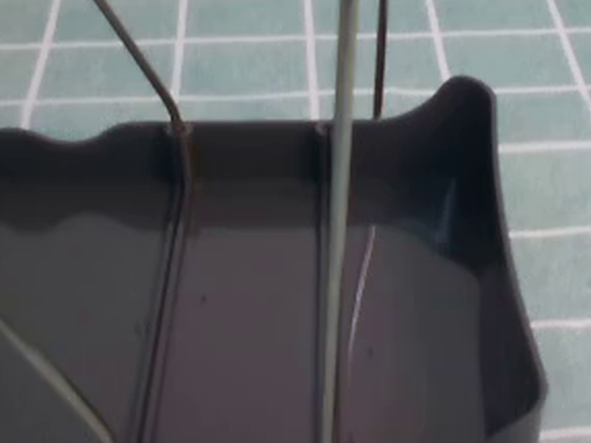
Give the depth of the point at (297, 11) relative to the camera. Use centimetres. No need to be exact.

Approx. 56 cm.

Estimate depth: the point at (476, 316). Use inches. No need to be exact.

Approx. 16 in.

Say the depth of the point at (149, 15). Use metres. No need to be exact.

Approx. 0.55 m.

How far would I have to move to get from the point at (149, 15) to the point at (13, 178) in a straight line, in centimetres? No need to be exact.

Approx. 12 cm.

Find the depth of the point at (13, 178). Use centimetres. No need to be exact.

Approx. 46 cm.

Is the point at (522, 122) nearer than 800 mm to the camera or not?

Yes.

